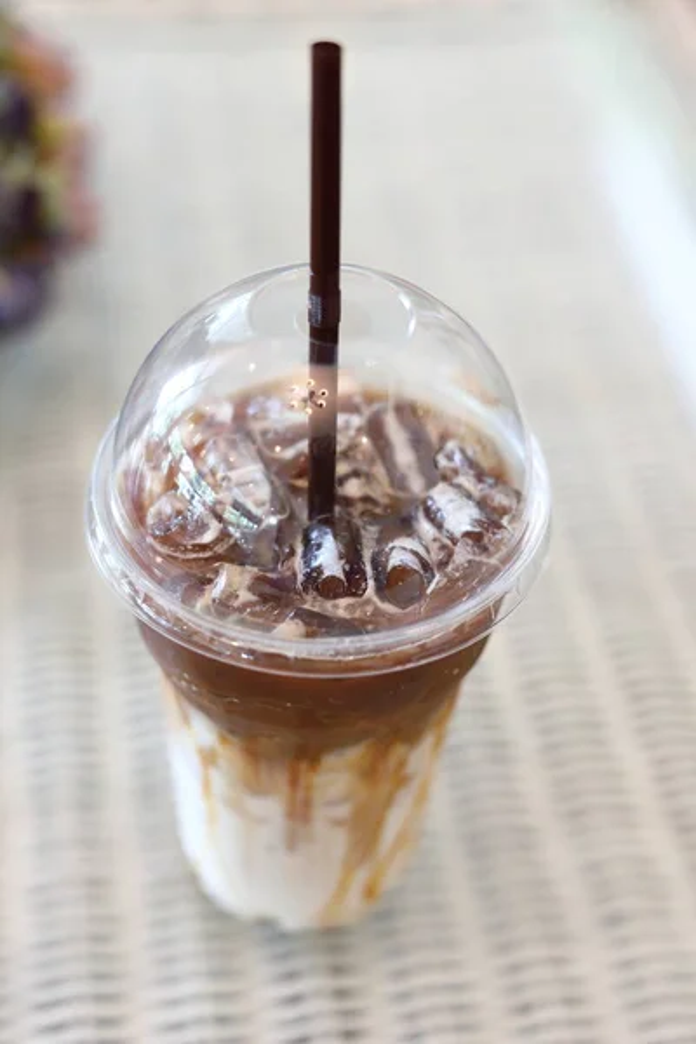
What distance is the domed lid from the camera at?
38.3 cm
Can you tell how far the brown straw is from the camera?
36.2 cm
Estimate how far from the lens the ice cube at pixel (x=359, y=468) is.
39.4 cm
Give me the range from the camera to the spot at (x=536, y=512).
38.8 cm
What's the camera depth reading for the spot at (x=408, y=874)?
44.1 cm
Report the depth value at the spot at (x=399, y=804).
40.7 cm
